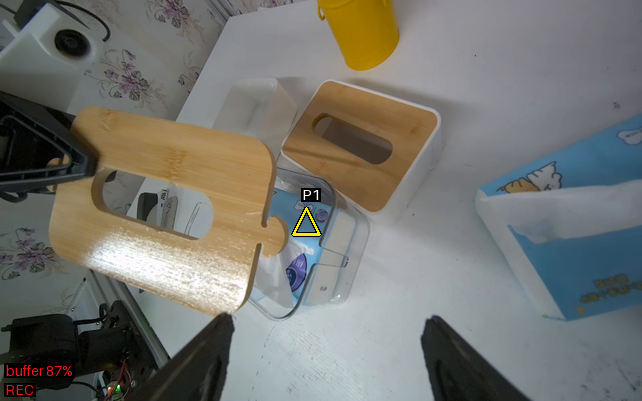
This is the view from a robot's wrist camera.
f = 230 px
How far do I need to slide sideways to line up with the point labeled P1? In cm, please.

Left 1.9 centimetres

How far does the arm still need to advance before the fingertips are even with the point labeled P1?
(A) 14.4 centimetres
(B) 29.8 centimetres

(A) 14.4 centimetres

